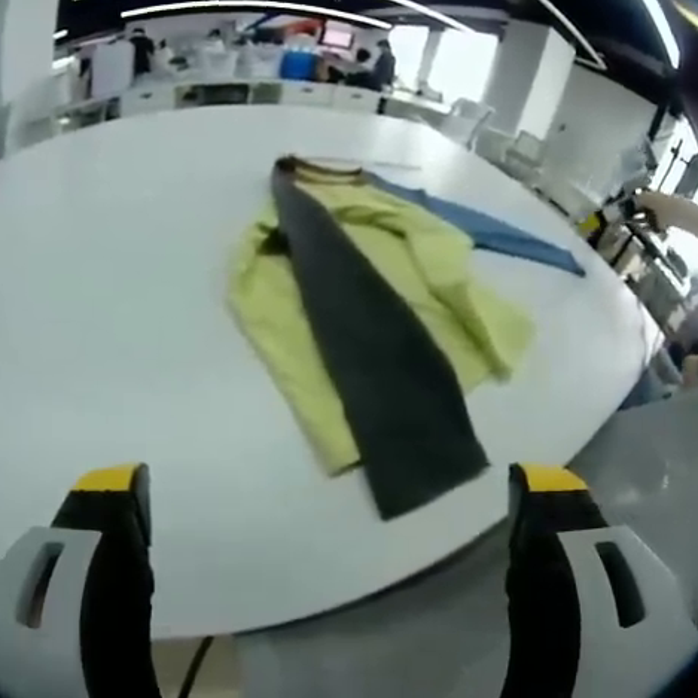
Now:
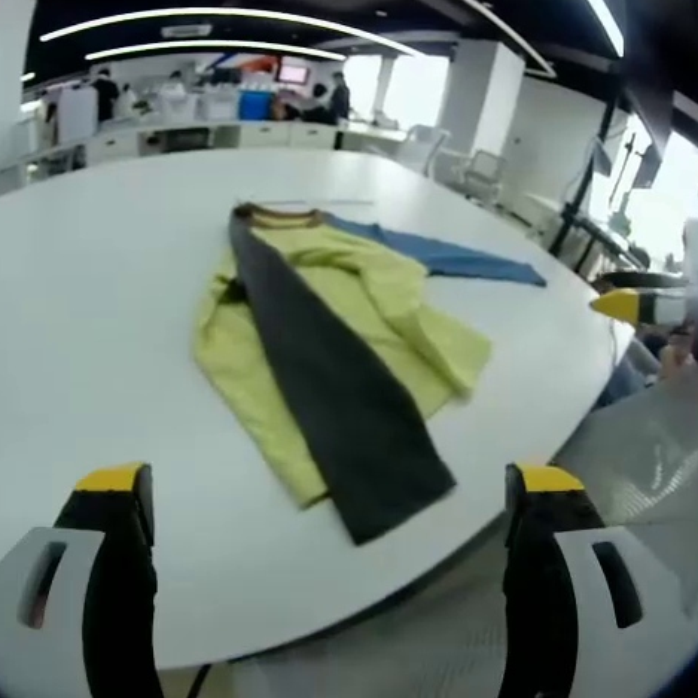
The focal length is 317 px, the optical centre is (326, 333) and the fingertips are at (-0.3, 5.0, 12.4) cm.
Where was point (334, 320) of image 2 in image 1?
[378, 281]
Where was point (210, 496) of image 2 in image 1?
[235, 456]
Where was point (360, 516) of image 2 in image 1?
[391, 489]
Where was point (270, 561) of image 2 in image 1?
[291, 530]
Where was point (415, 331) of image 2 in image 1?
[460, 301]
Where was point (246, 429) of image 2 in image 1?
[279, 386]
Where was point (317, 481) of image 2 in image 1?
[350, 448]
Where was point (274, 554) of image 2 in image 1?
[297, 523]
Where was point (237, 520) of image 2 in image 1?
[261, 483]
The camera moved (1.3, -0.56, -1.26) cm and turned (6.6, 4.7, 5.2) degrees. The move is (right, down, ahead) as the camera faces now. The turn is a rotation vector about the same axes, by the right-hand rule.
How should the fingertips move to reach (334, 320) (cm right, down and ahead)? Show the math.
In image 1: (378, 281)
Lens distortion: too large to triangulate
Estimated depth ~ 30.4 cm
Right of the camera = (x - centre x) * depth / focal length = (334 - 326) * 30.4 / 317 = 0.8 cm
Down from the camera = (y - centre y) * depth / focal length = (320 - 333) * 30.4 / 317 = -1.2 cm
From the fingertips = (right, down, depth) - fingertips = (0.8, -1.2, 30.4) - (-0.3, 5.0, 12.4) = (1.1, -6.2, 18.0) cm
Between the fingers? no
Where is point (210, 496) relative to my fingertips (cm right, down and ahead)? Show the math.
In image 1: (235, 456)
Lens distortion: too large to triangulate
Estimated depth ~ 16.8 cm
Right of the camera ~ -7.2 cm
Down from the camera ~ 10.1 cm
From the fingertips = (right, down, depth) - fingertips = (-7.2, 10.1, 16.8) - (-0.3, 5.0, 12.4) = (-6.9, 5.1, 4.4) cm
Between the fingers? no
